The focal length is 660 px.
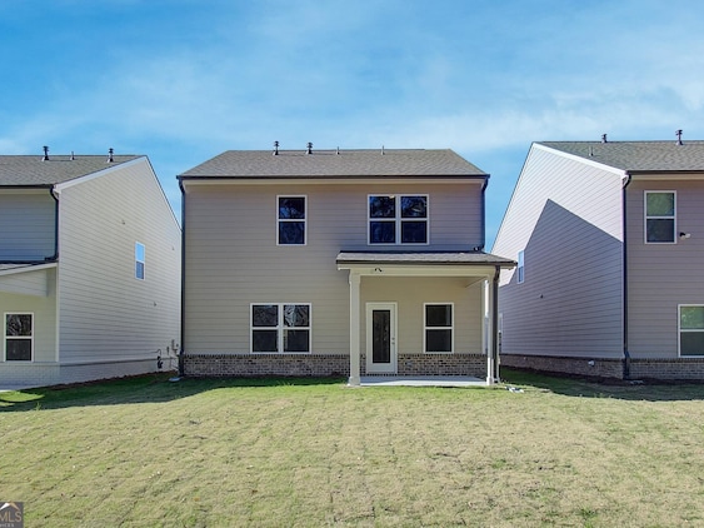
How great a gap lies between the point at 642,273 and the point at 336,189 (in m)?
8.10

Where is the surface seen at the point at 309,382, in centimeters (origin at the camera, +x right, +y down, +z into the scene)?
(-105, 290, 1610)

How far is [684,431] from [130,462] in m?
7.72

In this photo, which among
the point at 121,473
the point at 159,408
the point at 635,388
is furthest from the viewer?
the point at 635,388

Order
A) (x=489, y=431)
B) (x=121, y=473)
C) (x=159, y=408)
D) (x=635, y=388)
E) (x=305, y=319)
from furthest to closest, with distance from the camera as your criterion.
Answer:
(x=305, y=319) > (x=635, y=388) > (x=159, y=408) > (x=489, y=431) > (x=121, y=473)

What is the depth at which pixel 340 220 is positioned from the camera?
17.9m

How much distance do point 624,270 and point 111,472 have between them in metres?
13.0

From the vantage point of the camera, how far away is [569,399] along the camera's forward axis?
502 inches

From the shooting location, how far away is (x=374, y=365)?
1757 centimetres

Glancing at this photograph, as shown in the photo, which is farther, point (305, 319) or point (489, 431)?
point (305, 319)

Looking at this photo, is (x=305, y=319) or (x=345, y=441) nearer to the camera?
(x=345, y=441)

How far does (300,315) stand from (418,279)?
3.32m

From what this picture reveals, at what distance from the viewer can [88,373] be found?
18.2 meters

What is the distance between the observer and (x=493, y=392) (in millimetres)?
13892

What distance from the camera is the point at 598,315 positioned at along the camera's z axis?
1763cm

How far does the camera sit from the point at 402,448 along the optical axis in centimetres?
873

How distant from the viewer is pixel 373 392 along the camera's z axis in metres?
13.8

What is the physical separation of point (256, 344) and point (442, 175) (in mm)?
6731

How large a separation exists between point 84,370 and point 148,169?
788 centimetres

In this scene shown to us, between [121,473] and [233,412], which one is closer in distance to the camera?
[121,473]

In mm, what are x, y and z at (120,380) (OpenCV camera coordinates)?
(-6695, 3384, 18899)

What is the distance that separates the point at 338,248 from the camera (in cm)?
1778

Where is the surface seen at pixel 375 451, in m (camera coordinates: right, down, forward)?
(0.31, 2.46, 8.61)
